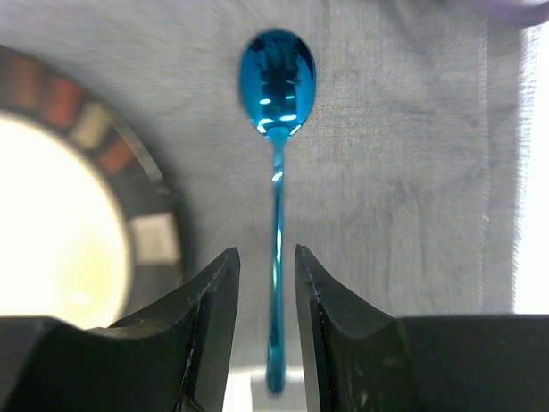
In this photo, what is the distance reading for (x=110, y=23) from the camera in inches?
7.18

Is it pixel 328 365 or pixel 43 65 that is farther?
pixel 43 65

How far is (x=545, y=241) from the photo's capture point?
0.671ft

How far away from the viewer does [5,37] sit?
0.184 m

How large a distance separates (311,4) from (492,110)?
0.113 m

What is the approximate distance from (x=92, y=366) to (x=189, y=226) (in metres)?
0.161

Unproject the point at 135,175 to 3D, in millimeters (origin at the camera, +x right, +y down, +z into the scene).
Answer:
(-72, -16, 183)

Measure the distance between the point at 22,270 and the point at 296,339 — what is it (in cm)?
16.4

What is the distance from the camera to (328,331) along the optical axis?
0.214 feet

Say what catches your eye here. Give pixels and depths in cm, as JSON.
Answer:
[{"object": "blue spoon", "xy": [278, 170], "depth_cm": 19.4}]

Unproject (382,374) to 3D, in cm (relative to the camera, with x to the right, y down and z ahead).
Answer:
(1.2, 1.8, 3.7)

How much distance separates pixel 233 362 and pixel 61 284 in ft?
0.362

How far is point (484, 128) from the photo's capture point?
0.629 ft

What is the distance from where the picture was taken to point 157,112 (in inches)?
7.47

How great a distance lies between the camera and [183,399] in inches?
2.64

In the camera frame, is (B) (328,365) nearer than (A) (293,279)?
Yes

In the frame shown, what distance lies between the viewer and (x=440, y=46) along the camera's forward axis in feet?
0.605
